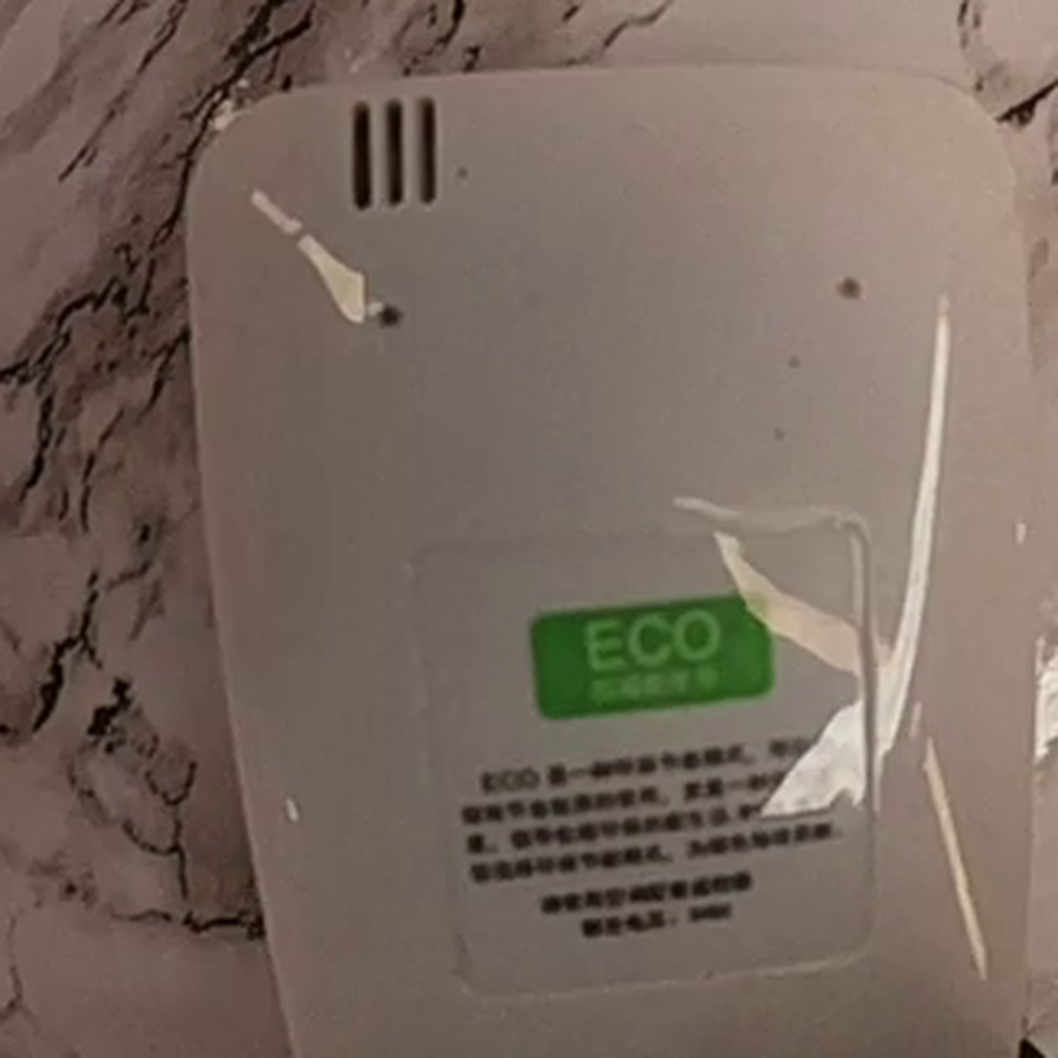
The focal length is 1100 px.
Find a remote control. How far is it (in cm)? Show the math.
Position in the image: (616, 711)
Edges: (230, 698), (1031, 672)
Span in pixels = √((1031 - 230)² + (698 - 672)²) = 801 px
True span ≈ 5.3 cm
Distance from the camera = focal length · true span / span in pixels = 1100 · 5.3 / 801 = 7.3 cm
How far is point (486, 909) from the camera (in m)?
0.068
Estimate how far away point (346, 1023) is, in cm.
6.9
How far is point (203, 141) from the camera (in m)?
0.090
